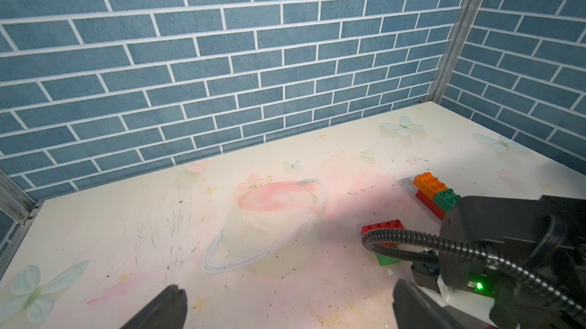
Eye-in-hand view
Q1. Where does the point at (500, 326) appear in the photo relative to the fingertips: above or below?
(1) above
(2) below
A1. 2

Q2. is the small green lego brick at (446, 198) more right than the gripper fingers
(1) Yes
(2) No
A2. 1

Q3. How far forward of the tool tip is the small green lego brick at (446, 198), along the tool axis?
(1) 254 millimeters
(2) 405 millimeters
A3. 1

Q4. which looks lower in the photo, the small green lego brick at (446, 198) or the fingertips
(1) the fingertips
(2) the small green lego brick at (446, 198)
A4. 1

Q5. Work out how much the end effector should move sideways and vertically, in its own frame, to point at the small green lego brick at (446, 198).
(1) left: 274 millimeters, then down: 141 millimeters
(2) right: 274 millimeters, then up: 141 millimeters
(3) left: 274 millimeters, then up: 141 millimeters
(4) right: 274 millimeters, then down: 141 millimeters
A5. 4

